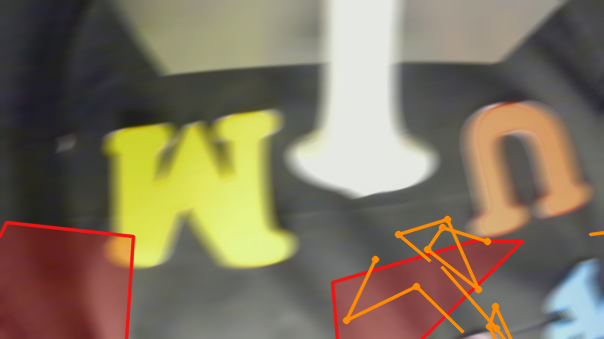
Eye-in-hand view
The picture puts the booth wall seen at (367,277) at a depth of 51.7 centimetres.
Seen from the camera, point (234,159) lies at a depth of 54.0 centimetres.
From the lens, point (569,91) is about 48.5 centimetres away.
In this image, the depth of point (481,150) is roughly 51.3 centimetres.
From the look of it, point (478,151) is 51.3 centimetres from the camera.
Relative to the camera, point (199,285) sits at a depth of 53.3 centimetres.
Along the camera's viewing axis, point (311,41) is 33.4 centimetres out.
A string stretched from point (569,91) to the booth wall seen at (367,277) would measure 60.4 centimetres.
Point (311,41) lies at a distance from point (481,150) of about 38.6 centimetres.
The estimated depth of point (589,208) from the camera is 46.1 centimetres.
